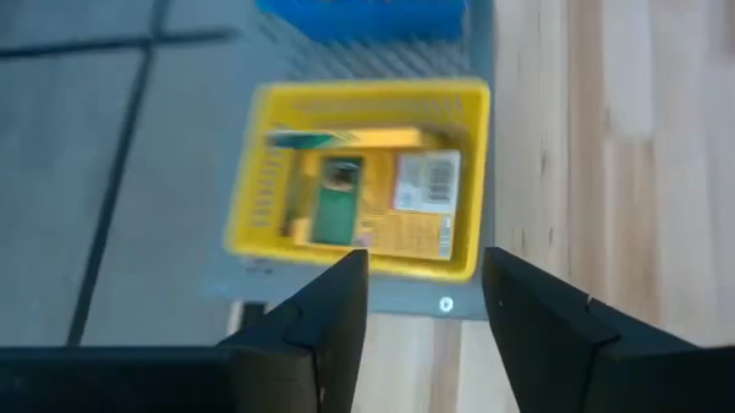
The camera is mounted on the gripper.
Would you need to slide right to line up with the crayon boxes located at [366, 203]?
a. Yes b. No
b. No
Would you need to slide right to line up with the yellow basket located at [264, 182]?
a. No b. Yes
a. No
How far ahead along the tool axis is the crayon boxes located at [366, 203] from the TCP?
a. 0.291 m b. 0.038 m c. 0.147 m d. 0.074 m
c. 0.147 m
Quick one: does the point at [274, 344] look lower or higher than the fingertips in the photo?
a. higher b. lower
b. lower
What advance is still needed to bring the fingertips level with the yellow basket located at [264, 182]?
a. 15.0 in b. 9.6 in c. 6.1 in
c. 6.1 in
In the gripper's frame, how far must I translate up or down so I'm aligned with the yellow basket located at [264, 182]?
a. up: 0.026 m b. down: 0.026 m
b. down: 0.026 m
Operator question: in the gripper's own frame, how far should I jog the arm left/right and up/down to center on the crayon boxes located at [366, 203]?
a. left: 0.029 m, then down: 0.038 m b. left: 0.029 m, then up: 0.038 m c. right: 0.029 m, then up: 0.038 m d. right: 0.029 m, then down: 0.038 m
a. left: 0.029 m, then down: 0.038 m
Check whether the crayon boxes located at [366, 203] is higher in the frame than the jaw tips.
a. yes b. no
a. yes
